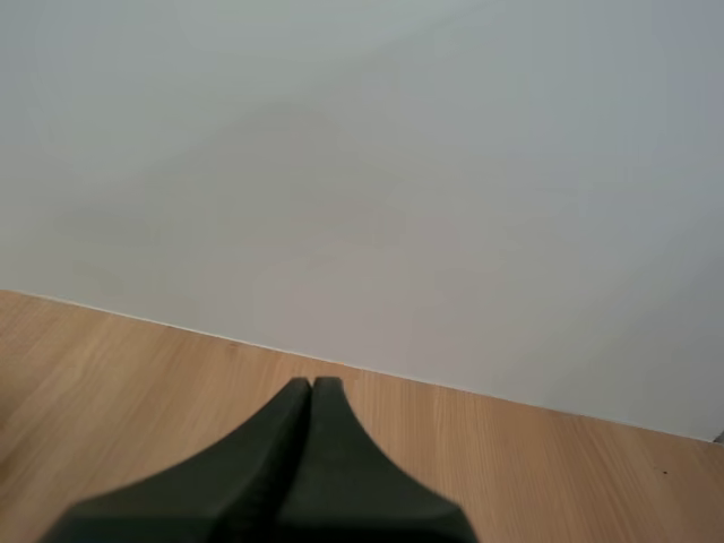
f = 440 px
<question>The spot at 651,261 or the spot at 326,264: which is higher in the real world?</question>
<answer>the spot at 651,261</answer>
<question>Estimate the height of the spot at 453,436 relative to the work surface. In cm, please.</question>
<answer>0.0cm</answer>
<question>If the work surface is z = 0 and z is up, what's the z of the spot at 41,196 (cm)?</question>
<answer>12.1cm</answer>
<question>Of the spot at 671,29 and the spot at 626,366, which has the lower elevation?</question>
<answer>the spot at 626,366</answer>
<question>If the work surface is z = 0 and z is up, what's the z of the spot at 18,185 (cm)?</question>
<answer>12.7cm</answer>
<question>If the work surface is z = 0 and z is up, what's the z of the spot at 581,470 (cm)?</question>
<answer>0.0cm</answer>
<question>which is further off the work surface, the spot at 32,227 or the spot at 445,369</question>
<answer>the spot at 32,227</answer>
